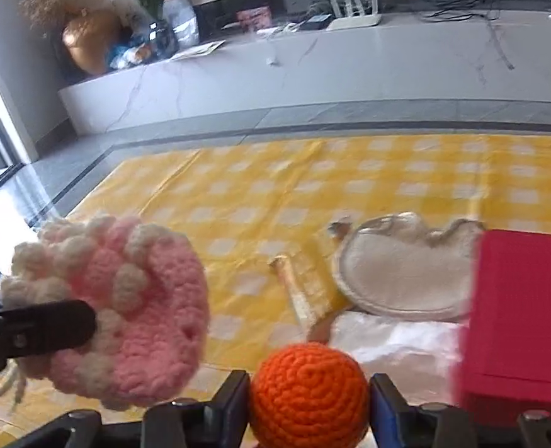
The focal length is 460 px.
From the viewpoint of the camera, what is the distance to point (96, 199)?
2.420ft

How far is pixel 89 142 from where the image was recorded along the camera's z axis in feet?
7.918

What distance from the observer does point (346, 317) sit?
0.351m

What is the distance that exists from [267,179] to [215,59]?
1.502 meters

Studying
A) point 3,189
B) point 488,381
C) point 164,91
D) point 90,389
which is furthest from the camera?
point 3,189

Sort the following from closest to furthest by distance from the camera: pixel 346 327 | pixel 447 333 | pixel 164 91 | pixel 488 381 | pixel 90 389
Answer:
pixel 90 389, pixel 488 381, pixel 447 333, pixel 346 327, pixel 164 91

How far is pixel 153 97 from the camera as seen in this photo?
7.213 feet

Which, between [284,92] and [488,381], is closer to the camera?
[488,381]

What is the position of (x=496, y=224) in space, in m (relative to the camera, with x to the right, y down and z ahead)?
(0.219, -0.004, 0.436)

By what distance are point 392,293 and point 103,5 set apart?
96.70 inches

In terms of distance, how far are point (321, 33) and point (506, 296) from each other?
167.7cm

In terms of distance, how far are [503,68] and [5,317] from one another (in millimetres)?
1743

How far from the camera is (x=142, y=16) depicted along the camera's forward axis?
2178 mm

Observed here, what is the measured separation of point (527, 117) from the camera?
1438mm

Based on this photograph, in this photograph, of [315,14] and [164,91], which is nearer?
[315,14]

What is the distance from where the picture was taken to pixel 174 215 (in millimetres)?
618

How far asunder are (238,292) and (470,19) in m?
1.503

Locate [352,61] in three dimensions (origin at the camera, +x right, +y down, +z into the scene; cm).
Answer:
(28.4, -62.9, 173.2)

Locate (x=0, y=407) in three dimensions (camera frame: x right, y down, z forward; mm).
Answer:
(-292, 182, 407)

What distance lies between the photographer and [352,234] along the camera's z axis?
410 millimetres

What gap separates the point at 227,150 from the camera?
2.427 feet

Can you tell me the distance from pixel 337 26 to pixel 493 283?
5.466 feet

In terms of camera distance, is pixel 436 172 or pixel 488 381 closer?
pixel 488 381
